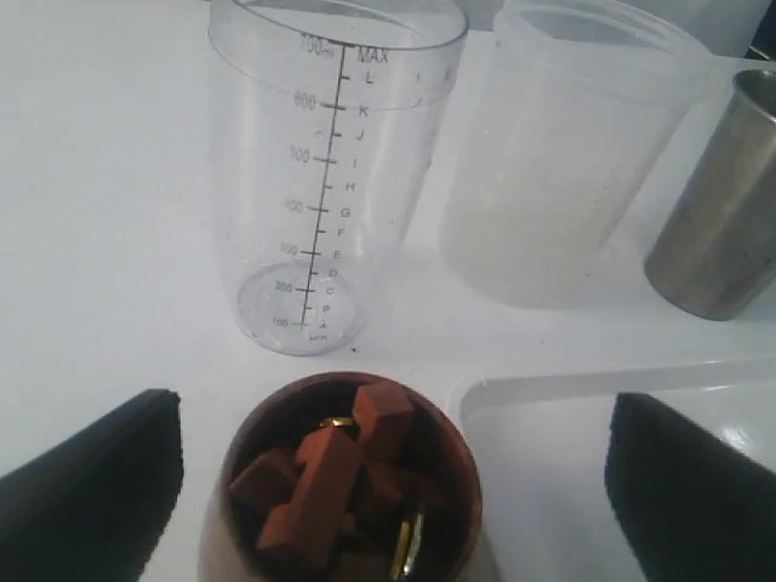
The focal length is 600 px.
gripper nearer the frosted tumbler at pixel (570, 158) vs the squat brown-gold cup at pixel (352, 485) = squat brown-gold cup
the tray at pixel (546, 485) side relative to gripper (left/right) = right
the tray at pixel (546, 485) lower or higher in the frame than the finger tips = lower
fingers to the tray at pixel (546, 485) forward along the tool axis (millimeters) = 100
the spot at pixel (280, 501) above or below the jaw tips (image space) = below
